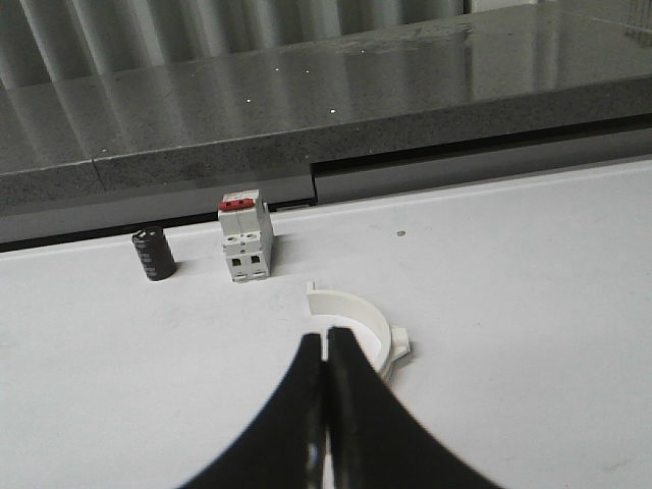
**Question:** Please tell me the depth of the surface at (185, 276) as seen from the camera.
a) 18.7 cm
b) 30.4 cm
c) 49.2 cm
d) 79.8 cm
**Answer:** c

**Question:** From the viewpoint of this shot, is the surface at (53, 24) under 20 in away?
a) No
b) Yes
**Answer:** a

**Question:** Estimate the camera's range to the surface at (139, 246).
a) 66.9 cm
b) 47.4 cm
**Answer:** b

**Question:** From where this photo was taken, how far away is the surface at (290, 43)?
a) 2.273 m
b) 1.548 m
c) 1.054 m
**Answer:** c

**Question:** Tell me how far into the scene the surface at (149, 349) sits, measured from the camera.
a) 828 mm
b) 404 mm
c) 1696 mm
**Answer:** b

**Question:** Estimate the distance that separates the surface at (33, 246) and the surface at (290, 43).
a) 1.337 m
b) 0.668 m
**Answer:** b

